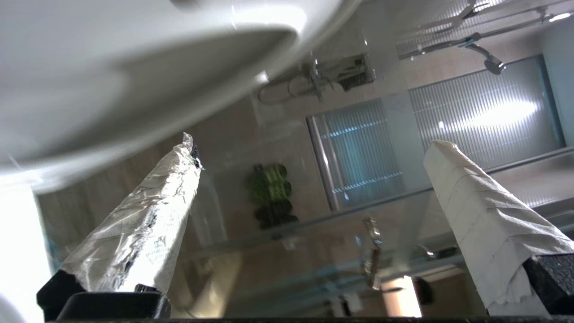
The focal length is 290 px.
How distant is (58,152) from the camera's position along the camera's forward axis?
14.11 inches

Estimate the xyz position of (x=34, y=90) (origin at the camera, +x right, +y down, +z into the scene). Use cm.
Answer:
(-20.5, -6.2, 23.2)

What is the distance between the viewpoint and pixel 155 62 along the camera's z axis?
270 millimetres

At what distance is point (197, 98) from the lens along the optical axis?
0.35 m

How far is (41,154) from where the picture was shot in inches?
13.74

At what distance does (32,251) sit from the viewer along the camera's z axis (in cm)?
42.9

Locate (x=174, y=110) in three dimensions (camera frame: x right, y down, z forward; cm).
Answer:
(-14.0, -7.0, 36.1)

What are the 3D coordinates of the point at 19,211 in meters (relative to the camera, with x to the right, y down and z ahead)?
(-0.395, 0.065, 0.424)

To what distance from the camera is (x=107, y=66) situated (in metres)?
0.24

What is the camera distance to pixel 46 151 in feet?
1.15

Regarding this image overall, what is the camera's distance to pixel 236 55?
12.10 inches

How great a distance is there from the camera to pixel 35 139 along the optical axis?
31.9cm
